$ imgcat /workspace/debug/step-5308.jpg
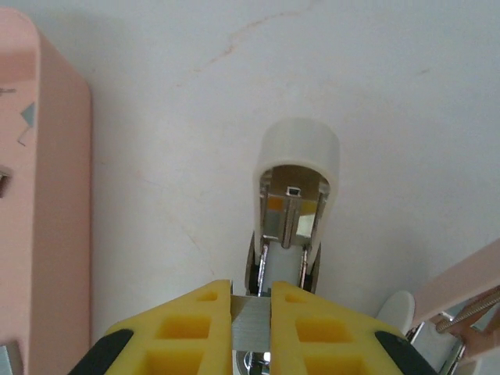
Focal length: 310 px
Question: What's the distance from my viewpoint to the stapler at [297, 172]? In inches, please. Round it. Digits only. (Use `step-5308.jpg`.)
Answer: 3

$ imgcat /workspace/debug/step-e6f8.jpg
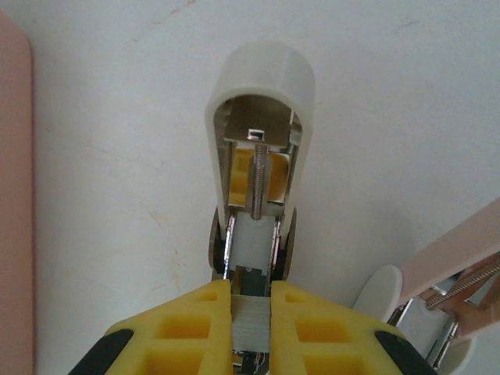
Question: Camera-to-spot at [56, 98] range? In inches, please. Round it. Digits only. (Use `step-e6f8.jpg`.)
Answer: 5

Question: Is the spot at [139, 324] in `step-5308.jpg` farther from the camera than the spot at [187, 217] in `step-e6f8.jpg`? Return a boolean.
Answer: False

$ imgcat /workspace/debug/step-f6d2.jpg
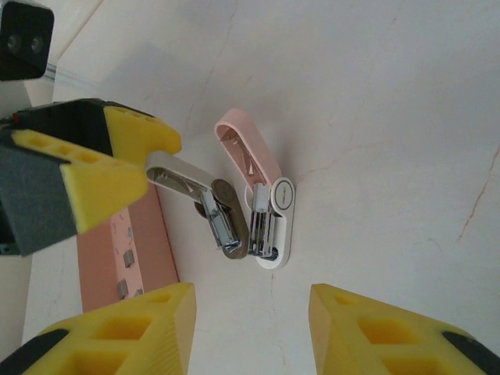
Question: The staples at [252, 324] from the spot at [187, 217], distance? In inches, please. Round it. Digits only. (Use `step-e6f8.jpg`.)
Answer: 2

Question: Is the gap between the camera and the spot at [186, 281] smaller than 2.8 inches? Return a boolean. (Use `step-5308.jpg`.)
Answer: False

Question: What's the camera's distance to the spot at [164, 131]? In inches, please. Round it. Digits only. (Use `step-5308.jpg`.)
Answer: 6

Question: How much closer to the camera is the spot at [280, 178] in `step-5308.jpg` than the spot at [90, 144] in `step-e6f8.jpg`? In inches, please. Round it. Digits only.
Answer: 2

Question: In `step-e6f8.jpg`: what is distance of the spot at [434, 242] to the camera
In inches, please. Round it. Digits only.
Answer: 4

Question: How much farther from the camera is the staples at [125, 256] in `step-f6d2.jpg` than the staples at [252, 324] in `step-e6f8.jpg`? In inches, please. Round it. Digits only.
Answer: 11

